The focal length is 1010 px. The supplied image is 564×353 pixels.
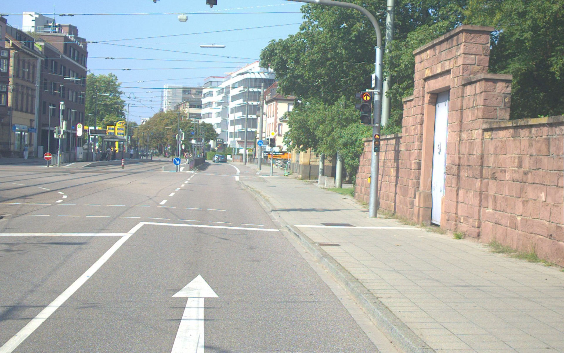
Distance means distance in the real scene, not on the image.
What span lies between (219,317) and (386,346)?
1.89 m

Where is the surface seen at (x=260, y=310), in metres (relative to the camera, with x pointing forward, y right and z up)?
(9.91, -0.19, -1.34)

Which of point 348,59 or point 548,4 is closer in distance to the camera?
point 548,4

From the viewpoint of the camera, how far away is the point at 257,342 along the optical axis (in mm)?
8265

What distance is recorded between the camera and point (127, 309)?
992 cm

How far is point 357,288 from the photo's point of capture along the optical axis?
1105 cm

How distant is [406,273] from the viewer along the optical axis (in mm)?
12220

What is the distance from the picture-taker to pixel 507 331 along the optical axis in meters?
8.29

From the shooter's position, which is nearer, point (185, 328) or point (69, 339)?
point (69, 339)

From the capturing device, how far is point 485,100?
689 inches

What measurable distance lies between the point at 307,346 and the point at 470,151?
1100 cm

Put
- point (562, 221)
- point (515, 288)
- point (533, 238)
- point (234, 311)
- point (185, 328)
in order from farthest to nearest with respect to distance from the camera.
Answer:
point (533, 238) → point (562, 221) → point (515, 288) → point (234, 311) → point (185, 328)

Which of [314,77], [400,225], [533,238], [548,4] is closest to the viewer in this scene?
[533,238]

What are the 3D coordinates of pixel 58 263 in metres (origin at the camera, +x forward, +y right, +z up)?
(13.51, -2.98, -1.21)

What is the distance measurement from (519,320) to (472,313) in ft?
1.48

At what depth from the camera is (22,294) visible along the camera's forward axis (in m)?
10.7

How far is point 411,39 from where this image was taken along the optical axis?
37.3 metres

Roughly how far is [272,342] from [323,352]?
58cm

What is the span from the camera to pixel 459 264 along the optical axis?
43.9 ft

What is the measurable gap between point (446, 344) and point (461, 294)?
2775 millimetres

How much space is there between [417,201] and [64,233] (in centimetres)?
901

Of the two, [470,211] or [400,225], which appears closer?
[470,211]

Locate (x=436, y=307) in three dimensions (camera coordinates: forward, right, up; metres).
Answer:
(9.49, 1.48, -1.26)
